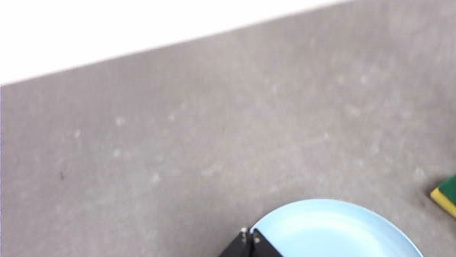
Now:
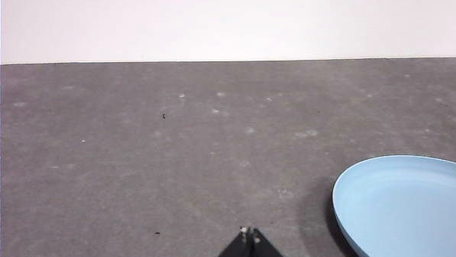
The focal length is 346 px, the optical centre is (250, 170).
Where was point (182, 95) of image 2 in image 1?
[77, 132]
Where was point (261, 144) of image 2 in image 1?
[167, 199]
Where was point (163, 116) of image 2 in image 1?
[62, 176]
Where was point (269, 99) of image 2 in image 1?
[172, 117]
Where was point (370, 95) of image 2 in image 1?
[274, 88]
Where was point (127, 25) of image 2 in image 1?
out of view
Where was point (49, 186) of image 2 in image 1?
out of view
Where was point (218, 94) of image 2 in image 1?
[116, 121]
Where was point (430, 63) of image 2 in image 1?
[337, 14]
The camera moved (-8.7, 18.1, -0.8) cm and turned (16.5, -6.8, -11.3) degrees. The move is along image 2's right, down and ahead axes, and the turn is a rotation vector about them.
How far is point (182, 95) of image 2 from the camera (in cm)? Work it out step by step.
Same point in image 1: (77, 132)
Lens distortion: small
With the camera's turn undone = (77, 132) rotated by (-16.5, 6.8, 11.3) degrees = (127, 203)
Shift in y = 203 - 95 = 108 px
Pixels from centre = 203 - 170 = 33 px
Depth = (focal length * move down - pixels from centre * move ahead) / shift = (346 * 18.1 - 33 * (-0.8)) / 108 = (6262.6 - (-26.4)) / 108 = 6289 / 108 = 58.2 cm
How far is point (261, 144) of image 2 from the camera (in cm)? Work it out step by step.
Same point in image 1: (167, 199)
Lens distortion: small
With the camera's turn undone = (167, 199) rotated by (-16.5, 6.8, 11.3) degrees = (191, 288)
Shift in y = 288 - 144 = 144 px
Pixels from centre = 288 - 170 = 118 px
Depth = (focal length * move down - pixels from centre * move ahead) / shift = (346 * 18.1 - 118 * (-0.8)) / 144 = (6262.6 - (-94.4)) / 144 = 6357 / 144 = 44.1 cm
